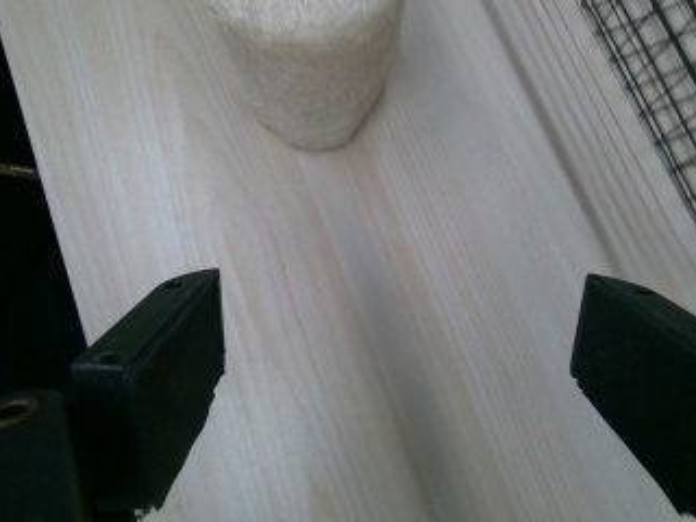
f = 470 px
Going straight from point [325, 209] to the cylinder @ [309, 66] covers 7 centimeters.
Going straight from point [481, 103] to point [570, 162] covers 4 centimeters.
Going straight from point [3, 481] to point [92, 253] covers 17 centimeters.
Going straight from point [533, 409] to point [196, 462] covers 13 centimeters.
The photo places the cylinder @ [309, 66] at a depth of 14 centimeters.
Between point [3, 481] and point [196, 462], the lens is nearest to point [3, 481].
